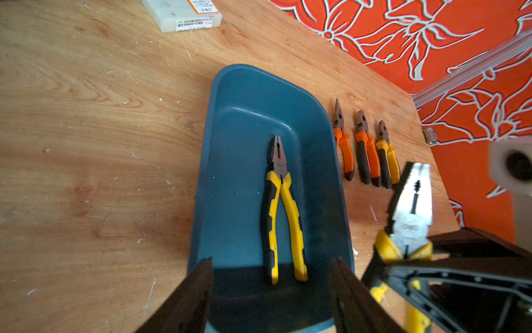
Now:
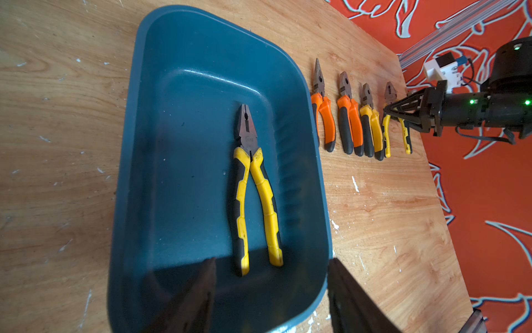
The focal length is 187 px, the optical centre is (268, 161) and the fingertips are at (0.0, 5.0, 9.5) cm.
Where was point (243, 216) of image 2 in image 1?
[274, 231]
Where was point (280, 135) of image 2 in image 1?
[306, 163]
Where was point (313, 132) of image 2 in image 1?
[335, 162]
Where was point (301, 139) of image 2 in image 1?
[323, 167]
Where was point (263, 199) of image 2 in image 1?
[291, 218]
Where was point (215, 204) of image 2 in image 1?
[251, 218]
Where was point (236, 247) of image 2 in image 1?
[266, 258]
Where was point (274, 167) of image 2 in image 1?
[300, 190]
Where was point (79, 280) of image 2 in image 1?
[148, 269]
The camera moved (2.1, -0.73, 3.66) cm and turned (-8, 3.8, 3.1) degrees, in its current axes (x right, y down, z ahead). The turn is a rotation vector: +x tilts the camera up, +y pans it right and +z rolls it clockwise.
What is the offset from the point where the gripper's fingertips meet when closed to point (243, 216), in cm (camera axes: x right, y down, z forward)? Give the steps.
In image 1: (274, 231)
Lens distortion: small
Corrected for the turn = (274, 231) rotated by (8, -3.8, -3.1) degrees = (265, 202)
Disparity in x = 265 - 243 = 22 px
Pixels from centre = 265 - 268 = -3 px
Depth = (focal length * move right - pixels from centre * move ahead) / disparity = (187 * 2.1 - (-3) * 3.66) / 22 = (392.7 - (-10.98)) / 22 = 403.68 / 22 = 18.3 cm
Right of the camera ≈ -2.5 cm
Down from the camera ≈ 5.1 cm
Offset = (right, down, depth) - fingertips = (-2.5, 5.1, 18.3) - (0.0, 5.0, 9.5) = (-2.5, 0.1, 8.8) cm
Between the fingers? no
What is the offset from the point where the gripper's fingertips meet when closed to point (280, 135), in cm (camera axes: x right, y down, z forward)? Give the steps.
In image 1: (306, 163)
Lens distortion: small
Corrected for the turn = (306, 163) rotated by (8, -3.8, -3.1) degrees = (293, 135)
Disparity in x = 293 - 280 = 13 px
Pixels from centre = 293 - 268 = 25 px
Depth = (focal length * move right - pixels from centre * move ahead) / disparity = (187 * 2.1 - 25 * 3.66) / 13 = (392.7 - 91.5) / 13 = 301.2 / 13 = 23.2 cm
Right of the camera ≈ 1.5 cm
Down from the camera ≈ -3.0 cm
Offset = (right, down, depth) - fingertips = (1.5, -3.0, 23.2) - (0.0, 5.0, 9.5) = (1.5, -8.0, 13.7) cm
Between the fingers? no
